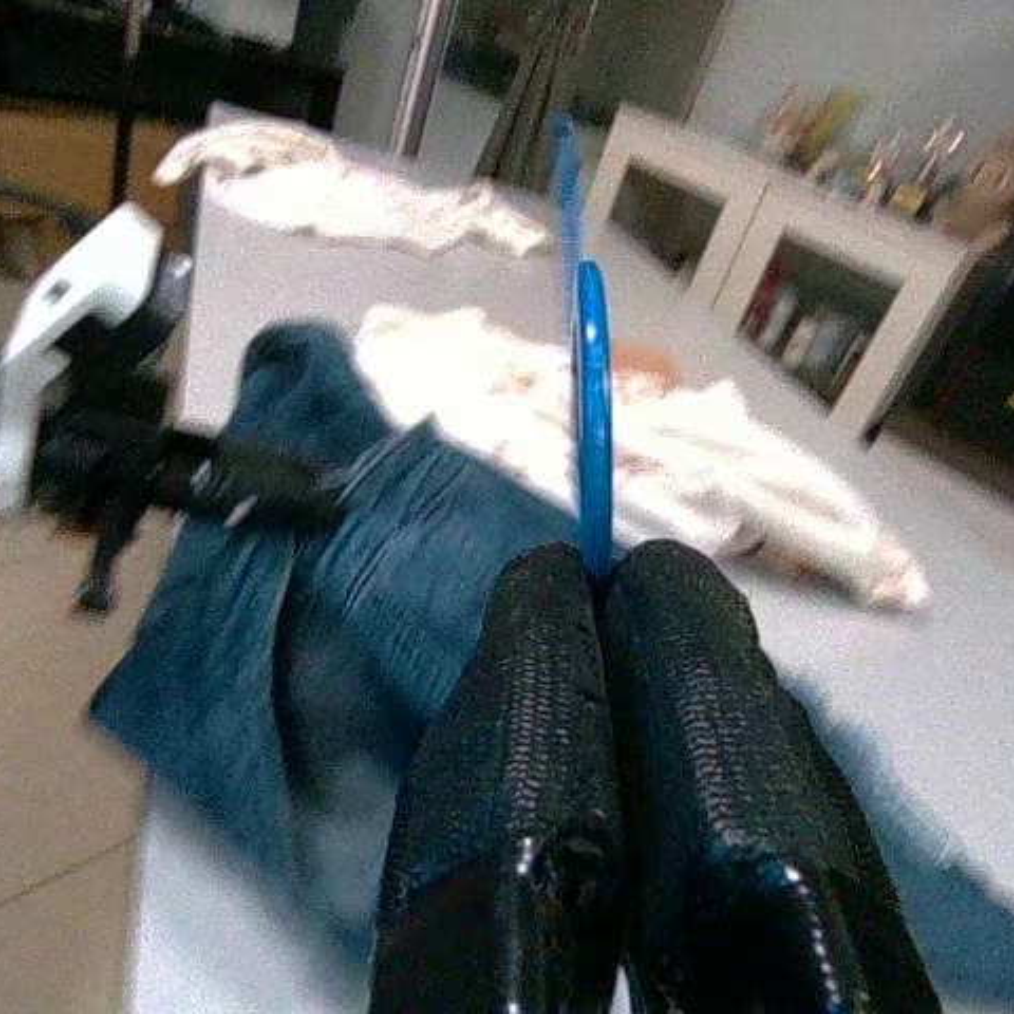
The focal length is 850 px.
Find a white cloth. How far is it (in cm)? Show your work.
Position in the image: (277, 174)
Opposite edges: (173, 146), (530, 251)
Size in pixels = sqrt((530 - 173)^2 + (251 - 146)^2) = 372 px
Real size: about 45.5 cm
Depth = focal length * real size / size in pixels = 850 * 45.5 / 372 = 104.0 cm
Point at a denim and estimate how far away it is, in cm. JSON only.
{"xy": [286, 674], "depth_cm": 31.1}
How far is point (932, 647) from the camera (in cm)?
60.0
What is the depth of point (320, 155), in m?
1.120
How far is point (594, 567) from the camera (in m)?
0.089
